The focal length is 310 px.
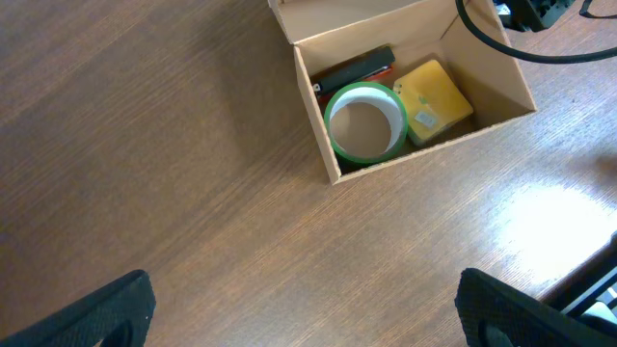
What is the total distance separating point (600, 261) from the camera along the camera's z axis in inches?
14.86

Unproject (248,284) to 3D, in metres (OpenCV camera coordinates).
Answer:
(-0.075, 0.135, 0.381)

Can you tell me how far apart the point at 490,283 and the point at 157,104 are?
41.0 centimetres

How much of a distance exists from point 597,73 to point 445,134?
20.7cm

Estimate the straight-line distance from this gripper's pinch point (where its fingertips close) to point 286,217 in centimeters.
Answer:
29.1

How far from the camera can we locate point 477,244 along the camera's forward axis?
1.246ft

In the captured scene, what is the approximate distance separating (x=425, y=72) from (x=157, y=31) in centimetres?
34.0

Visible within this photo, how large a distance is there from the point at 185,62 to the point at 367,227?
1.014 feet

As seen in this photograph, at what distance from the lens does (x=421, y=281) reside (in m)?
0.379

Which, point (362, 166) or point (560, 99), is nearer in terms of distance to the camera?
point (362, 166)

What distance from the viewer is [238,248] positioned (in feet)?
1.257

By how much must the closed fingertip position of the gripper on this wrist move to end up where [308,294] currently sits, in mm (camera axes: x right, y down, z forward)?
(-1, 112, 285)

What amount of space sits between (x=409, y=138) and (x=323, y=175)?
113 mm

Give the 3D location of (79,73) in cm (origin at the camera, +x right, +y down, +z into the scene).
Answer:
(-29.5, -12.9, 39.6)

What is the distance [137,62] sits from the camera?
39.6 centimetres

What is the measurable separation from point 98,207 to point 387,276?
0.367 m

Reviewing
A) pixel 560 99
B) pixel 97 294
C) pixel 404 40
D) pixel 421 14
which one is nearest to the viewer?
pixel 97 294

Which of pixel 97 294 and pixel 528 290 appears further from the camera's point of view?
pixel 528 290

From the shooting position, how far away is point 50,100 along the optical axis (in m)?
0.395

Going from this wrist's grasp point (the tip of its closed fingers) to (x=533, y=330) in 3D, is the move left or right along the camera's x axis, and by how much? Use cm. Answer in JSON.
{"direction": "right", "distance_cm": 4.8}

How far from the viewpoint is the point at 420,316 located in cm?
37.7

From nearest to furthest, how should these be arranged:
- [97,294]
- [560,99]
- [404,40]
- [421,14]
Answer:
[97,294], [421,14], [404,40], [560,99]

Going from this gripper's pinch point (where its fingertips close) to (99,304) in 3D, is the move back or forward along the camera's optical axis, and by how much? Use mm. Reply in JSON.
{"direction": "back", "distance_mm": 24}

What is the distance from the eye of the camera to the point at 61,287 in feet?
1.258

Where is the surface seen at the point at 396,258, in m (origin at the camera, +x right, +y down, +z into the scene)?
(0.106, 0.103, 0.380)

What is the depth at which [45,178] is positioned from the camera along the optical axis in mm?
390

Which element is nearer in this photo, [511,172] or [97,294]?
[97,294]
